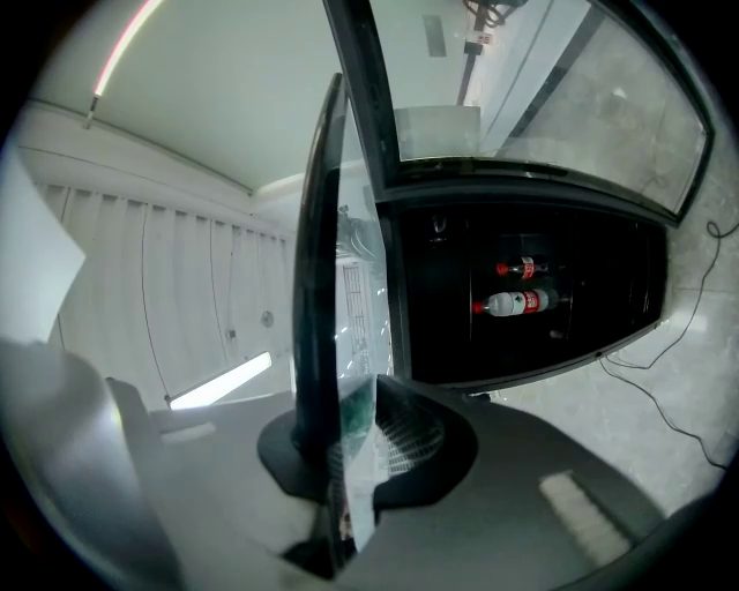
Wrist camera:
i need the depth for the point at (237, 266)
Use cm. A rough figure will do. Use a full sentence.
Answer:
The point at (237, 266) sits 173 cm from the camera.
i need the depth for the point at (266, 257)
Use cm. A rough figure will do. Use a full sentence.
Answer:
The point at (266, 257) sits 223 cm from the camera.
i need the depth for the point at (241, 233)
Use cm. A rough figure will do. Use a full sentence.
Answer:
The point at (241, 233) sits 180 cm from the camera.
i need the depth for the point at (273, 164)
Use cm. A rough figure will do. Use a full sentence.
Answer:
The point at (273, 164) sits 122 cm from the camera.
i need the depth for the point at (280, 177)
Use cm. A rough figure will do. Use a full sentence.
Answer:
The point at (280, 177) sits 143 cm from the camera.
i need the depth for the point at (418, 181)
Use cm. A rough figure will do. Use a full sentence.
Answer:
The point at (418, 181) sits 19 cm from the camera.
